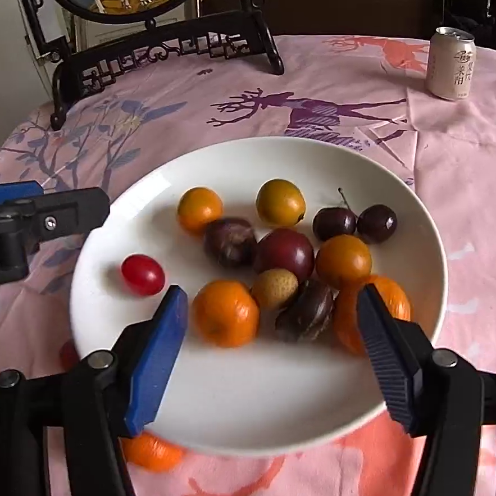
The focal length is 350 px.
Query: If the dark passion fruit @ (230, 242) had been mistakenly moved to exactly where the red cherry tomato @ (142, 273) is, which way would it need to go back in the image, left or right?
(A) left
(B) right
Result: (B)
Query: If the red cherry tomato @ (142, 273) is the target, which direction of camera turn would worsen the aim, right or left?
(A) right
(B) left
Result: (A)
